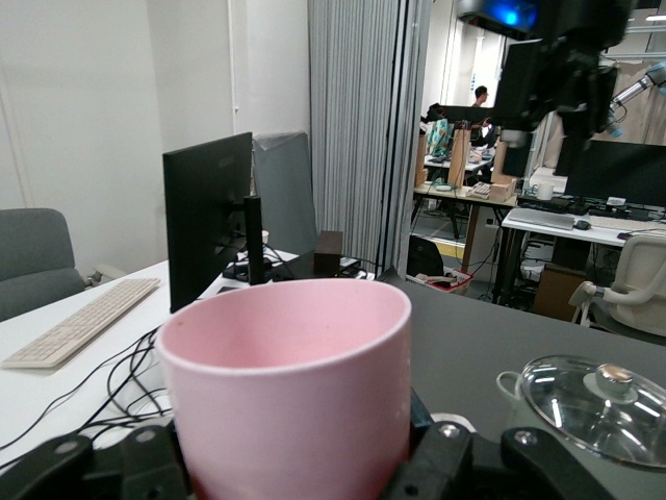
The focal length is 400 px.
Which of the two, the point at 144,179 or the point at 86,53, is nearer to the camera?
the point at 86,53

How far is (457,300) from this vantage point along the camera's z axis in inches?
48.40

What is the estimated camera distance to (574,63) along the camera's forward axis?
1.180ft

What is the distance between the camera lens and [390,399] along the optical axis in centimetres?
9.9

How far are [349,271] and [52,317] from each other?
84.0 centimetres

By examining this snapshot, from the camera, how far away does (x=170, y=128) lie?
250.0 centimetres

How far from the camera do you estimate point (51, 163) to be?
2.02m

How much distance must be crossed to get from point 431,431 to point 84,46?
8.480 feet

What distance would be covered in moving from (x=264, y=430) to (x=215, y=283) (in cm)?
123.2

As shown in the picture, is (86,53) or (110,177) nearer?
(86,53)

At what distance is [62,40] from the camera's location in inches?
76.85

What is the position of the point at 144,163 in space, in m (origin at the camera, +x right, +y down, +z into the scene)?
(-1.191, -0.565, 2.483)

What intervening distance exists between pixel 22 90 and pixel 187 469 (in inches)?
94.28

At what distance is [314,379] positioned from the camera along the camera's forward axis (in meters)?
0.09

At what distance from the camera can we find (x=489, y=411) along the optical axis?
781 millimetres

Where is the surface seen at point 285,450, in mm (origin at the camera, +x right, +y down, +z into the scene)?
(-11, 43, 88)

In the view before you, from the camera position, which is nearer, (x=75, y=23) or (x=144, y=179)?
(x=75, y=23)
